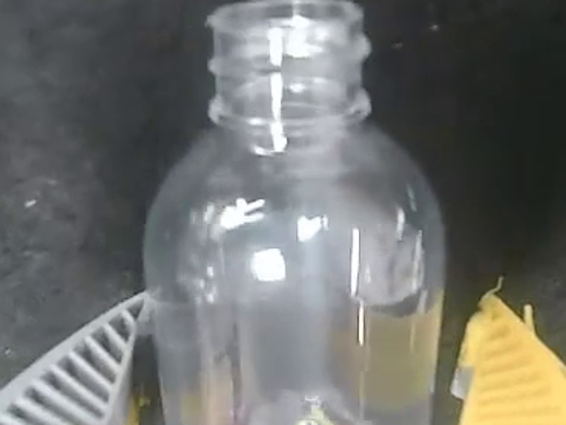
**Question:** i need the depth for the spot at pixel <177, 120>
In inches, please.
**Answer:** Around 4.4 in.

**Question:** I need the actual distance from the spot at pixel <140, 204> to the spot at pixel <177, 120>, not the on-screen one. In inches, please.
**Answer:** Looks like 0.7 in.

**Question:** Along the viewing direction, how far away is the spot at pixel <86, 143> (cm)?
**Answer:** Roughly 11.4 cm.

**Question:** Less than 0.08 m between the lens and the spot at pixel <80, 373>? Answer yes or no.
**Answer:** No

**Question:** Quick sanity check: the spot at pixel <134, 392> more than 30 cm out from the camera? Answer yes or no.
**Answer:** No

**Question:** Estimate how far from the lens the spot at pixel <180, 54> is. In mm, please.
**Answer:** Roughly 108 mm from the viewpoint.

